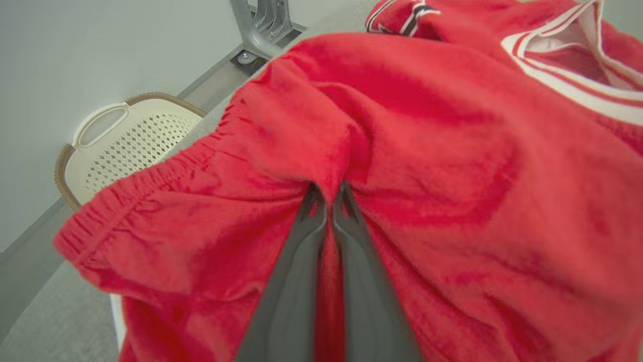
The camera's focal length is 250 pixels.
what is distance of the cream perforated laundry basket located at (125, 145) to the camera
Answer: 484 millimeters.
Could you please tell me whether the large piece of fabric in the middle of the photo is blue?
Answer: No, it's red.
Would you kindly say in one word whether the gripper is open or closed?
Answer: Closed
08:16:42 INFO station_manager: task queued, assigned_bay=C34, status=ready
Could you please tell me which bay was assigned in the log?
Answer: The assigned bay was C34.
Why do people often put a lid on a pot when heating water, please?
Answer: A lid keeps heat in, so the water boils sooner.
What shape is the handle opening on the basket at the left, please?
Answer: The handle opening is a rounded, elongated oval.
